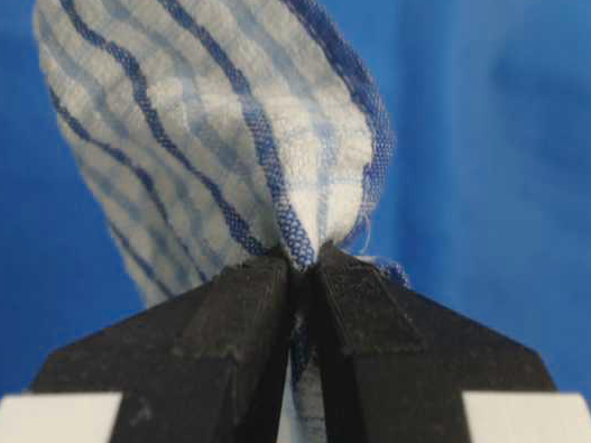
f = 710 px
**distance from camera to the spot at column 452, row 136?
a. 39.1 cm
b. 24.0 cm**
a. 39.1 cm

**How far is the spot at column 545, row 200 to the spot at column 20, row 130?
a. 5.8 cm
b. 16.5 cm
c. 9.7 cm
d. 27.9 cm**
d. 27.9 cm

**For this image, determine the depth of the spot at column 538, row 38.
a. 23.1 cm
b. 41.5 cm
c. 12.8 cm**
b. 41.5 cm

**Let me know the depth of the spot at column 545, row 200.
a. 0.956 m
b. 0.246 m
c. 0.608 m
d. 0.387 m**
d. 0.387 m

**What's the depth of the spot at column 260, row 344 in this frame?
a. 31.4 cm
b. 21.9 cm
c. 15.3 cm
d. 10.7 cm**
d. 10.7 cm

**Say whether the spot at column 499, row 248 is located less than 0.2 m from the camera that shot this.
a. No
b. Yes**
a. No

